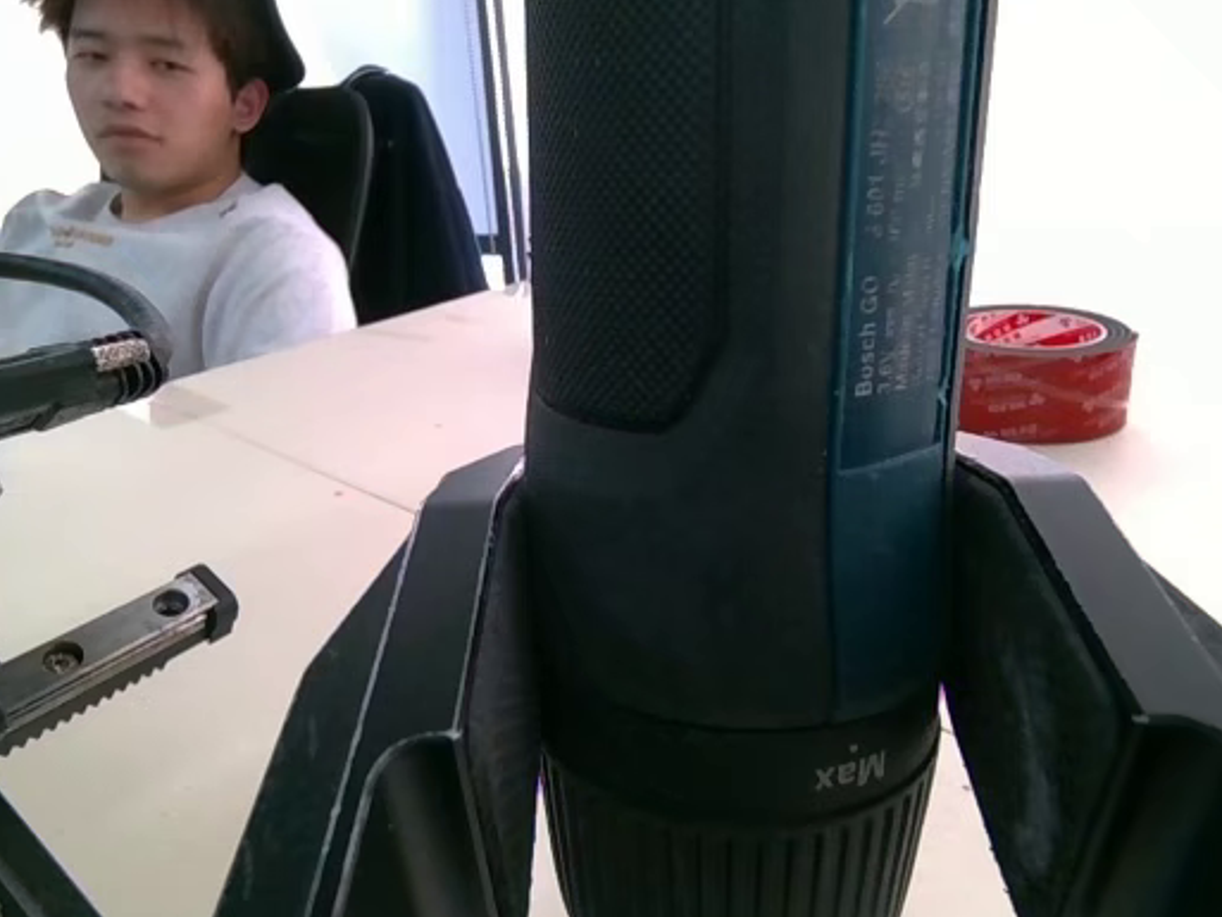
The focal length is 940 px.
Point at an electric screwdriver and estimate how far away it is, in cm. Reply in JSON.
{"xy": [756, 48], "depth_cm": 6.1}
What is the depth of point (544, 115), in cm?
7.0
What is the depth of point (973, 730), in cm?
7.7
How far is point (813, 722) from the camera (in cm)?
7.5
